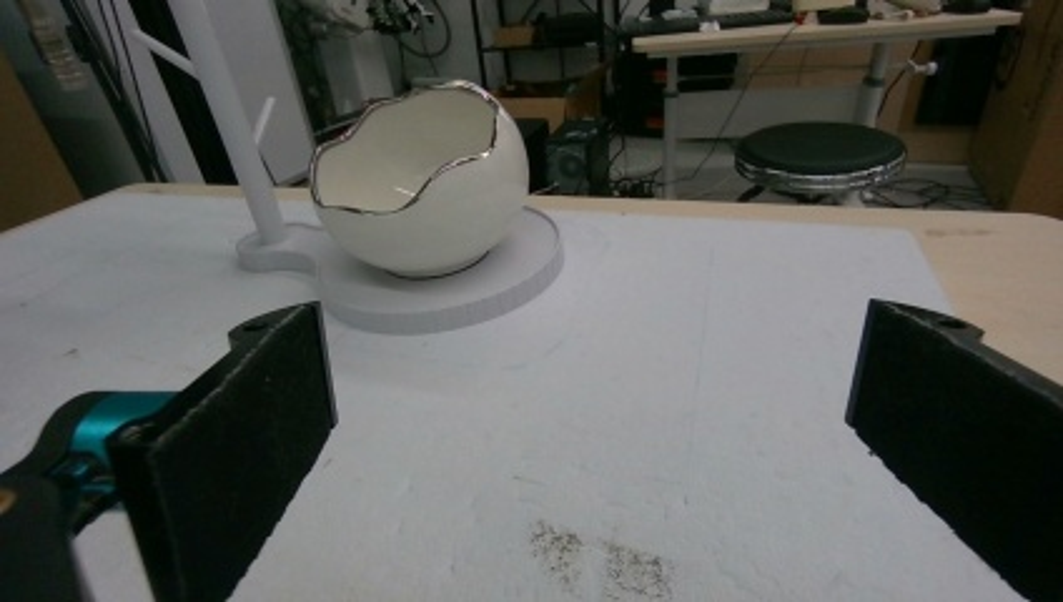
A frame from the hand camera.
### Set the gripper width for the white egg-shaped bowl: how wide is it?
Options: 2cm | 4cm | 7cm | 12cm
12cm

